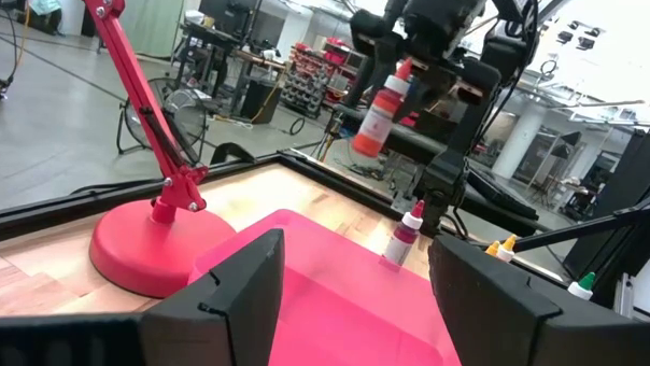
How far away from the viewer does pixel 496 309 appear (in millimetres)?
71

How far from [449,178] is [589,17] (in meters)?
4.50

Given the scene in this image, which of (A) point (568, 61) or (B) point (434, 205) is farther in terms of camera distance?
(A) point (568, 61)

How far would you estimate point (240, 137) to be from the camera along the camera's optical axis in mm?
3265

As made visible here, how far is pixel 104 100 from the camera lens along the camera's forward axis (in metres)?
3.12

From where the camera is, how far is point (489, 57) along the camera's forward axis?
63.6cm

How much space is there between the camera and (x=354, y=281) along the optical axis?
0.42m

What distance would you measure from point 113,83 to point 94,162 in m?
1.92

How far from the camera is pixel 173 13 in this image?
4.00 m

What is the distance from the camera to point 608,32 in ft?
12.43

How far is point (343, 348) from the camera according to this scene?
333 mm

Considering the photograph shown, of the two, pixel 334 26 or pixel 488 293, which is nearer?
pixel 488 293

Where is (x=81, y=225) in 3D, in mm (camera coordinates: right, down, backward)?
(-265, 46, -377)

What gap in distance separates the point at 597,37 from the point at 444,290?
508.2 centimetres

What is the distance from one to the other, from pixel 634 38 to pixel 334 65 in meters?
3.29

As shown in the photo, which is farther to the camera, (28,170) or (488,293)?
(28,170)

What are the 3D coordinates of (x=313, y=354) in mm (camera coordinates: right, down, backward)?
(-10, 154, -309)

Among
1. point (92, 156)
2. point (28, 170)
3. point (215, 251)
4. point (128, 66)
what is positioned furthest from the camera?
point (92, 156)

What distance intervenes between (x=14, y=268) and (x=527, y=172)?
488.2 centimetres

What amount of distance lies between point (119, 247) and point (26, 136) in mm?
2446

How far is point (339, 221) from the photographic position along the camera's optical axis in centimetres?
67.4

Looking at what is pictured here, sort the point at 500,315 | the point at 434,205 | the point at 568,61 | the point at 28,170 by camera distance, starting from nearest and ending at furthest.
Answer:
the point at 500,315
the point at 434,205
the point at 28,170
the point at 568,61

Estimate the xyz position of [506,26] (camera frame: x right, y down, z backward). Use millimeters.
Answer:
(328, -283, -623)
